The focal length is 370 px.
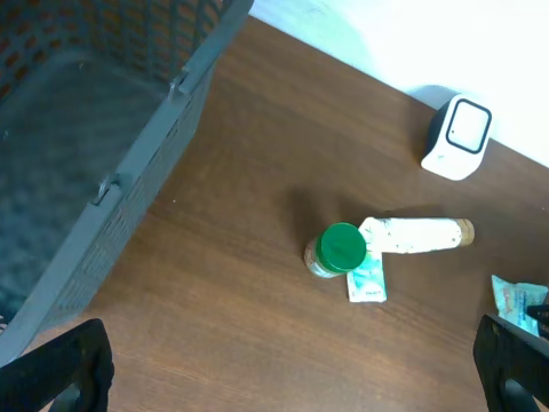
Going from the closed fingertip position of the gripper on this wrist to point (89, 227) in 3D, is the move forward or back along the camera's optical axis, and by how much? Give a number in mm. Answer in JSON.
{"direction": "forward", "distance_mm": 155}

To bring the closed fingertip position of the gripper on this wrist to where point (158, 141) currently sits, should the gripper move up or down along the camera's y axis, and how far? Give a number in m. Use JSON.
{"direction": "up", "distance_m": 0.084}

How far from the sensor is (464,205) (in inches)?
26.15

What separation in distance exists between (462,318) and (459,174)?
25.3cm

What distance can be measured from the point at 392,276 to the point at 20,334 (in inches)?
19.65

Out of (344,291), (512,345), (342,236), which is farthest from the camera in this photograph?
(344,291)

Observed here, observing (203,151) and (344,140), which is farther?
(344,140)

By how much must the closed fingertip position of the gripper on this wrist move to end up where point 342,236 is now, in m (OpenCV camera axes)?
(0.089, 0.007, 0.409)

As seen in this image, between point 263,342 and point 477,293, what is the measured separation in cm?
37.6

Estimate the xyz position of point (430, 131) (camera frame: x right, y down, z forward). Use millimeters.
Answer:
(297, -142, 688)

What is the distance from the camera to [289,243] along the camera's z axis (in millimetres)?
572

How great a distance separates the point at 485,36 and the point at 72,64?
640 millimetres

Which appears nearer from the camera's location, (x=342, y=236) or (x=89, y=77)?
(x=342, y=236)

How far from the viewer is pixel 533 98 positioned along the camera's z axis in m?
0.623

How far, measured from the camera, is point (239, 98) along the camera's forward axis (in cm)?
63.3

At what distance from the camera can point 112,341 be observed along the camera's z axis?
0.483 meters

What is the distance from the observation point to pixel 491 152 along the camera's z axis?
718 mm

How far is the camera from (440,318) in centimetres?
58.3

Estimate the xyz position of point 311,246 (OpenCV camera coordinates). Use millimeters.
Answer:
(55, 59, 542)

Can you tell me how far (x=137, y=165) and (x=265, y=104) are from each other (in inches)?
15.65

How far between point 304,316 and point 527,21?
21.48 inches

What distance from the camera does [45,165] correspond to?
52.3cm

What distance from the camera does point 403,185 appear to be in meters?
0.647

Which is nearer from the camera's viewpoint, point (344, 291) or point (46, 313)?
point (46, 313)

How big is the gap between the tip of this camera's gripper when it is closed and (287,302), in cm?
46.1

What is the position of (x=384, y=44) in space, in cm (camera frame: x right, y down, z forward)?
(19.5, -28.6, 64.3)

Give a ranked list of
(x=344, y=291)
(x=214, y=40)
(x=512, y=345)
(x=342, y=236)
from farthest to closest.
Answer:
(x=344, y=291), (x=342, y=236), (x=214, y=40), (x=512, y=345)
